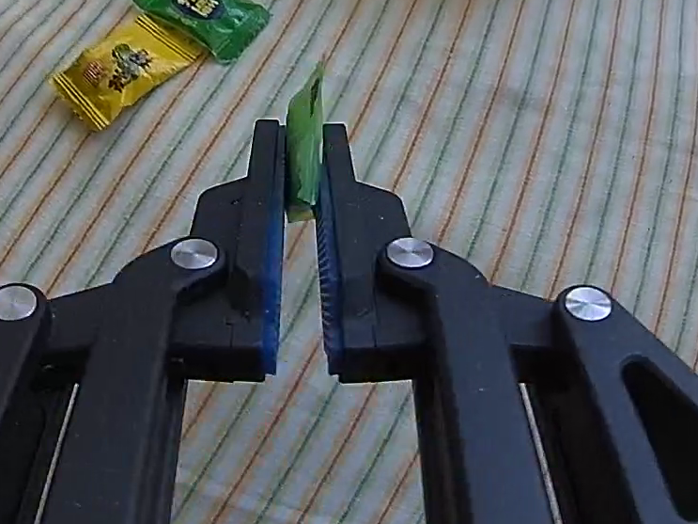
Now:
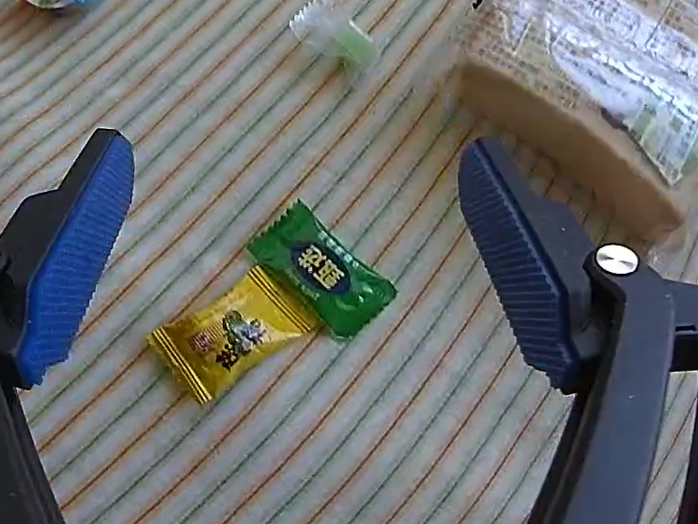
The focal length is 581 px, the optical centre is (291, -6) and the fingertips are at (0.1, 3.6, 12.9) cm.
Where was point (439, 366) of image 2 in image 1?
[323, 72]
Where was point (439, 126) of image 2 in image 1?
out of view
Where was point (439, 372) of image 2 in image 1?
[323, 77]
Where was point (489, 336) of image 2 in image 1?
[368, 39]
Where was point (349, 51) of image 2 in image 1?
out of view
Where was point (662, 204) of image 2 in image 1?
out of view
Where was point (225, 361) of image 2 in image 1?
[117, 84]
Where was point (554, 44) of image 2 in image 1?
out of view
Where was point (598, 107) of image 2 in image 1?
out of view
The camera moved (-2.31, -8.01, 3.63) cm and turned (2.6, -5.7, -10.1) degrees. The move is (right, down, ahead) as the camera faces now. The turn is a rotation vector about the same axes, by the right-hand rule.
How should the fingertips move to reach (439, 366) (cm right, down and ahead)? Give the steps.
In image 1: (323, 72)
Lens distortion: too large to triangulate
Depth by eye ≈ 15.1 cm
Right of the camera ≈ 4.7 cm
Down from the camera ≈ 11.7 cm
Offset = (right, down, depth) − fingertips = (4.7, 11.7, 15.1) − (0.1, 3.6, 12.9) = (4.6, 8.1, 2.2) cm
Would closing now pinch that exact spot? no
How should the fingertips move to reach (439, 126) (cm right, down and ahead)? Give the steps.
In image 1: out of view, so can't triangulate
Depth by eye ≈ 20.9 cm
Right of the camera ≈ 5.5 cm
Down from the camera ≈ 5.0 cm
Offset = (right, down, depth) − fingertips = (5.5, 5.0, 20.9) − (0.1, 3.6, 12.9) = (5.4, 1.4, 8.0) cm
Would closing now pinch that exact spot? no
